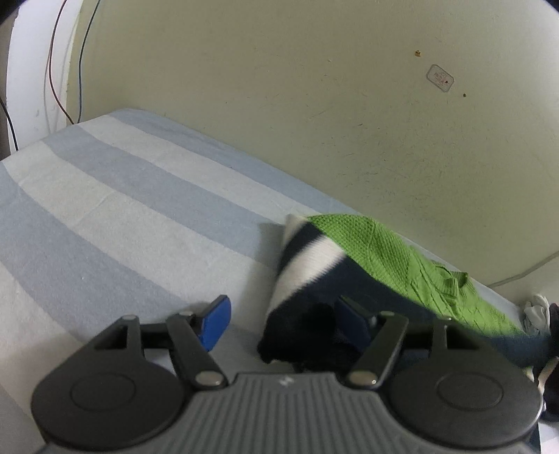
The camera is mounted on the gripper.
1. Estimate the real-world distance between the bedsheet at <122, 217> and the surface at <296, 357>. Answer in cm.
17.4 centimetres.
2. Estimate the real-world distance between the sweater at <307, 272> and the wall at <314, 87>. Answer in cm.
23.2 centimetres.
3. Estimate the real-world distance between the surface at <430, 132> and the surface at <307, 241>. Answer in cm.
23.3 centimetres.
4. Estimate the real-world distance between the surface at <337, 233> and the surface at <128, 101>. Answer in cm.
37.2 centimetres.
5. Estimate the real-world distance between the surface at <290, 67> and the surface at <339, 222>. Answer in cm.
20.0 centimetres.
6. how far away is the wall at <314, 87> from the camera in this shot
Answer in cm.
27.8 centimetres.
